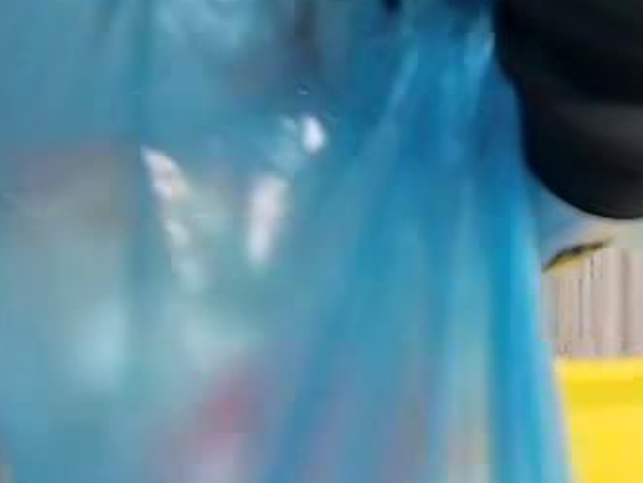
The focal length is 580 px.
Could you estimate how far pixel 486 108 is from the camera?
8.2 cm

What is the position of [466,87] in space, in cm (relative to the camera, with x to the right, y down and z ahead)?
(2.2, -2.3, 8.5)

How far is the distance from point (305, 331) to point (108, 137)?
56mm

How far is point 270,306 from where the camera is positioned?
10.8 centimetres

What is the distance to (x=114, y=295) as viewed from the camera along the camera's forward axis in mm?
125

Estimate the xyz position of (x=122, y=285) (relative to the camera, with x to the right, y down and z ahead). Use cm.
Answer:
(-3.8, 0.8, 12.4)

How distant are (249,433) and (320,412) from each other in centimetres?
1.5

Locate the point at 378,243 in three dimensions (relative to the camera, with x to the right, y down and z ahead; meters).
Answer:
(0.009, 0.000, 0.095)

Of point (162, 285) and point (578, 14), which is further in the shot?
point (162, 285)

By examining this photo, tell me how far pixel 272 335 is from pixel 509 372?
0.042 metres

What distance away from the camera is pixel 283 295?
4.18 inches

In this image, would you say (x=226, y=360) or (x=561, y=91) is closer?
(x=561, y=91)

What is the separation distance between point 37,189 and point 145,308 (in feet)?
0.121

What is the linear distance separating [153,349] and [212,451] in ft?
0.074

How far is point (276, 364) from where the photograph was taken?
4.23 inches

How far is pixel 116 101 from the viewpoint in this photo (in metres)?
0.120

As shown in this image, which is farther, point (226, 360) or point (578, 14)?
point (226, 360)

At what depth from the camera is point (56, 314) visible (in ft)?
0.433

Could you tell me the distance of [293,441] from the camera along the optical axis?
0.106 m

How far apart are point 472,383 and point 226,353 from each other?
1.82 inches

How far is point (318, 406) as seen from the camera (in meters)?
0.103
